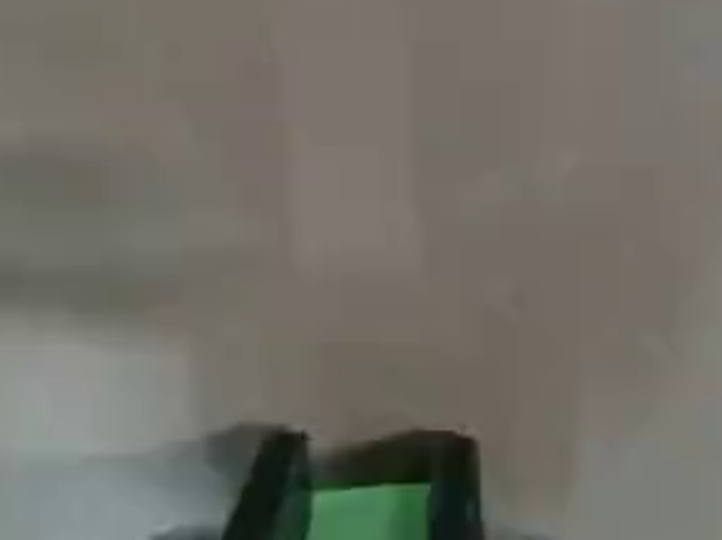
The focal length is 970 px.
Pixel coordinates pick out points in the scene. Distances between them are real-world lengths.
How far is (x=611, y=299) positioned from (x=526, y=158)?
0.03 meters

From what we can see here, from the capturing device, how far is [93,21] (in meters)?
0.14

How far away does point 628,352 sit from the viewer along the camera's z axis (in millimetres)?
145

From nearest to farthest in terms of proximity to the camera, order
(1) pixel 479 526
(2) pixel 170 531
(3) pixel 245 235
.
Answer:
1. (1) pixel 479 526
2. (3) pixel 245 235
3. (2) pixel 170 531

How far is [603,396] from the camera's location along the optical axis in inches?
5.85

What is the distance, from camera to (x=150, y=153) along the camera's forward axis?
14.4 cm

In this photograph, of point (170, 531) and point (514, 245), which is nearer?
point (514, 245)

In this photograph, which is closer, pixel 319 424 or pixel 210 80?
pixel 210 80

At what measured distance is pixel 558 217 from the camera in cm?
13.8

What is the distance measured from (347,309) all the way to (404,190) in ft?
0.07

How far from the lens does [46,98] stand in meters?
0.14

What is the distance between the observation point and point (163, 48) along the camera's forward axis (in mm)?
137

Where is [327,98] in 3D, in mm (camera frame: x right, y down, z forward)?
(-5, -24, 136)

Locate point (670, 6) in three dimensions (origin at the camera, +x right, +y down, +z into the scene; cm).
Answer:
(4.1, -3.5, 12.3)

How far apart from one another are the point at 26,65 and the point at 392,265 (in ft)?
0.20

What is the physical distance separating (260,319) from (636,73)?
68mm

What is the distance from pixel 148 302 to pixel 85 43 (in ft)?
0.14

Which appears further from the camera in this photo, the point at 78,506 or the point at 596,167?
the point at 78,506

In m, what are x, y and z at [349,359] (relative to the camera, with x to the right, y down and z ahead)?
(-0.002, 0.014, 0.153)

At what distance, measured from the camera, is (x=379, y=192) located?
0.461ft

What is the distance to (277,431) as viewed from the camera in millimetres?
161

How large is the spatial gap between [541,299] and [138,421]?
70 mm

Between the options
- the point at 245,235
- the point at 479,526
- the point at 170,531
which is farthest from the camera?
the point at 170,531
